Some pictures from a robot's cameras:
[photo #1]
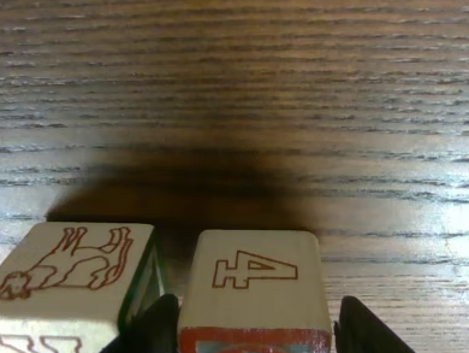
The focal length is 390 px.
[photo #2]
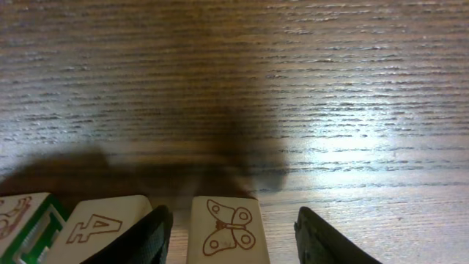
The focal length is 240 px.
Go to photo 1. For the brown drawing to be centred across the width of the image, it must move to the right.
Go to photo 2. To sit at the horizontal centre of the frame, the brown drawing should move right.
